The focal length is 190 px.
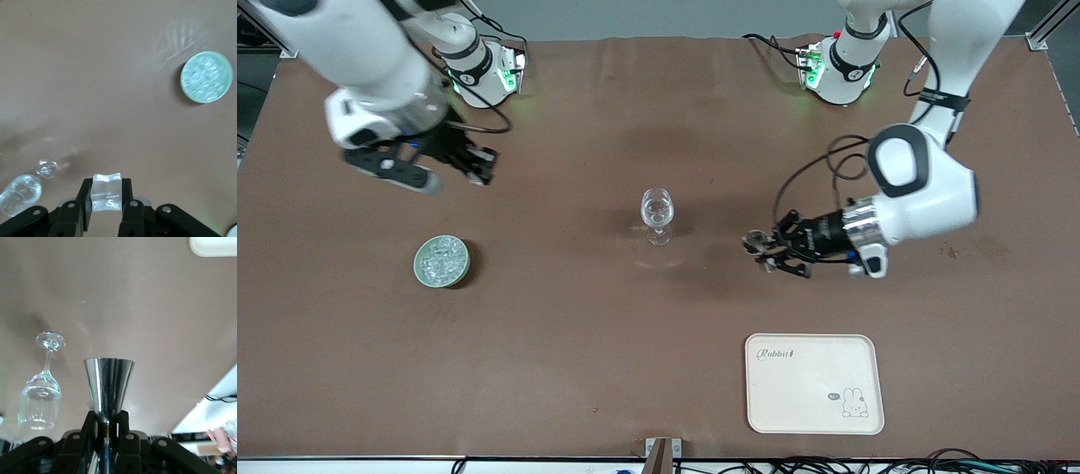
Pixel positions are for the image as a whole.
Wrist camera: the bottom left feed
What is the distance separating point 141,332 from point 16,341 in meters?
0.29

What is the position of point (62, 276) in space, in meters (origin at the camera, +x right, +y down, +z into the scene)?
(-0.093, -0.131, 0.317)

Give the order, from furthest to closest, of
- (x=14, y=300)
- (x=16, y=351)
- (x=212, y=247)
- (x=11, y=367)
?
(x=11, y=367) > (x=16, y=351) > (x=14, y=300) > (x=212, y=247)

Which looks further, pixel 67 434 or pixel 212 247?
pixel 212 247

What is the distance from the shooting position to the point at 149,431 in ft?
4.42

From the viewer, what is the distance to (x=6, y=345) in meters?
0.46

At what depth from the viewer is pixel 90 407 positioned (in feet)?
2.83

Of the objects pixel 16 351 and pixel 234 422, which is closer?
pixel 16 351

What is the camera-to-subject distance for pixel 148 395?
0.78 m

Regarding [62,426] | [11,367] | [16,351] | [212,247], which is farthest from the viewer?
[62,426]

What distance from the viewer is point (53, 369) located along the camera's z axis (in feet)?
1.86

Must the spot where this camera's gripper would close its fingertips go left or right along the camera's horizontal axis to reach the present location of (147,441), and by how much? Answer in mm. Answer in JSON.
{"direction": "right", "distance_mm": 28}

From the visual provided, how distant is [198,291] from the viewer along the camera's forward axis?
35.4 centimetres

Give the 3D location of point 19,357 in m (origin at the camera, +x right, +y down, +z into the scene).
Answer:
(-0.262, 0.006, 0.508)

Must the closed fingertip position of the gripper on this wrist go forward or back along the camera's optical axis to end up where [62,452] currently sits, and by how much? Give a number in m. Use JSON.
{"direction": "back", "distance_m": 0.064}

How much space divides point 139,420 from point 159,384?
49.6cm

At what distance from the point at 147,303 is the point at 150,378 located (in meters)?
0.33

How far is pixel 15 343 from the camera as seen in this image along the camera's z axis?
17.93 inches

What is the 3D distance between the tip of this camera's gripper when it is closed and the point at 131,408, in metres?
0.76

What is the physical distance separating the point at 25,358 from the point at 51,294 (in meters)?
0.24

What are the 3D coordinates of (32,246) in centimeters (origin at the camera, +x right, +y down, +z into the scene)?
(-12.3, -15.7, 27.5)

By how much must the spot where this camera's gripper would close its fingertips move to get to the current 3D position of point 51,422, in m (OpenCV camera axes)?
(-0.120, 0.064, 0.200)

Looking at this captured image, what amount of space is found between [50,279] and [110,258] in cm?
10.7

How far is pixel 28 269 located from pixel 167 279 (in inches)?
9.03

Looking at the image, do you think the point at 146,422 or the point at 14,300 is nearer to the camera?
the point at 14,300

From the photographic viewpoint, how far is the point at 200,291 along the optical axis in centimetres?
35.4

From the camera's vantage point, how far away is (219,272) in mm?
322
